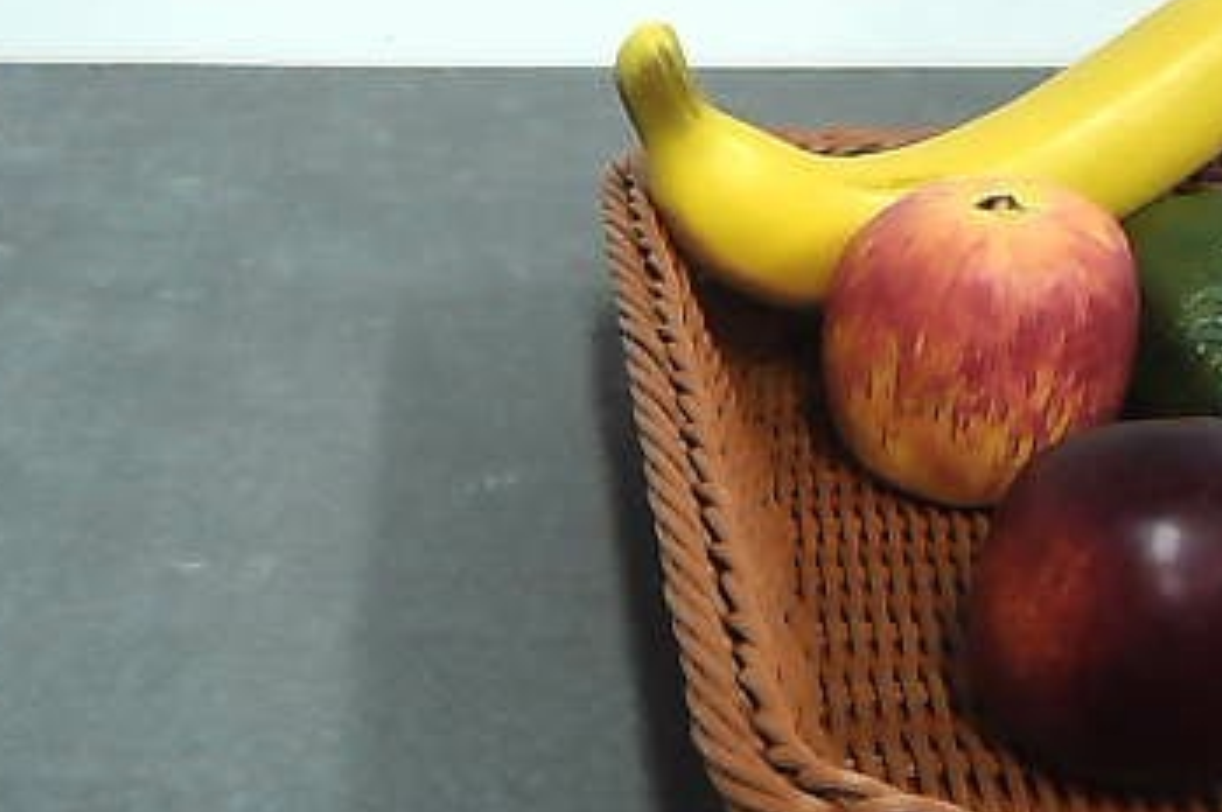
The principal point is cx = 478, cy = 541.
Input: Report the vector from the camera to the banana as three numbers in cm, with axes x right, y down, z forward.
Output: (13.6, -10.8, 40.7)
Input: Where would the plum be in the camera's coordinate system (x right, y down, z forward)? Give x, y, z in cm.
Output: (11.2, 0.9, 26.4)
Input: With the camera at the origin and axes x right, y down, z forward, what are the coordinates of the red-and-yellow apple in cm?
Output: (10.7, -4.4, 34.0)
